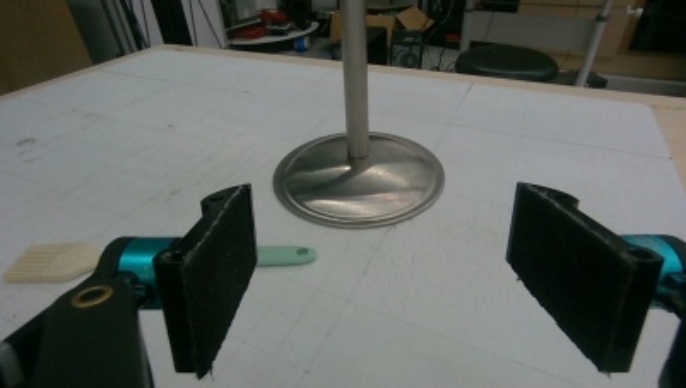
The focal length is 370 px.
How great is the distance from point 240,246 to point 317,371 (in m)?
0.123

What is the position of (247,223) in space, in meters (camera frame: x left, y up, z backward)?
(0.025, -0.007, -0.095)

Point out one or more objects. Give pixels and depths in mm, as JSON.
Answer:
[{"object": "brush", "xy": [48, 260], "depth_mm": 257}]

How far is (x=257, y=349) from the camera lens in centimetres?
19.6

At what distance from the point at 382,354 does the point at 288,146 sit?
0.238 metres

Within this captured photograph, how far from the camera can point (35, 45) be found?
5.223 feet

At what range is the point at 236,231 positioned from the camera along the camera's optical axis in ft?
0.290

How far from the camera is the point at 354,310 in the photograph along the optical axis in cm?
21.3

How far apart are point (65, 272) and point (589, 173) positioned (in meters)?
0.404

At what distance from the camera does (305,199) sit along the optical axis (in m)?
0.292

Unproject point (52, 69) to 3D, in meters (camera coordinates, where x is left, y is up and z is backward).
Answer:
(1.316, 0.565, -1.666)

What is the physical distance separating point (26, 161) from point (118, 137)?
86 mm

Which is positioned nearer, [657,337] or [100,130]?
[657,337]

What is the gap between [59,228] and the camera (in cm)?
28.7

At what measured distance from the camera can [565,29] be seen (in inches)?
65.88

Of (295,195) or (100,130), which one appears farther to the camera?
(100,130)

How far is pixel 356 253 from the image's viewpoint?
24.9 centimetres

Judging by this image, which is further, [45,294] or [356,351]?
[45,294]
